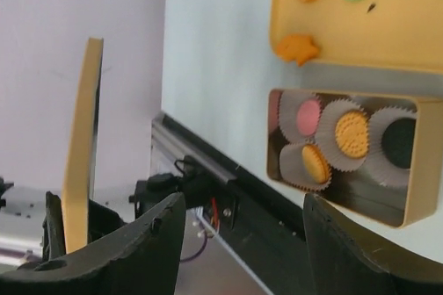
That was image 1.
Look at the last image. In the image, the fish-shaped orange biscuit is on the right.
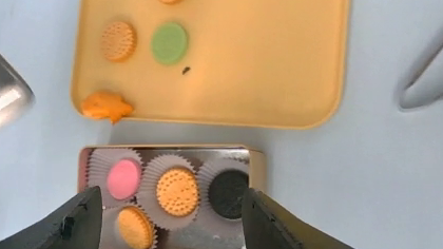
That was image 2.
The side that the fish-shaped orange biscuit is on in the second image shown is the left.
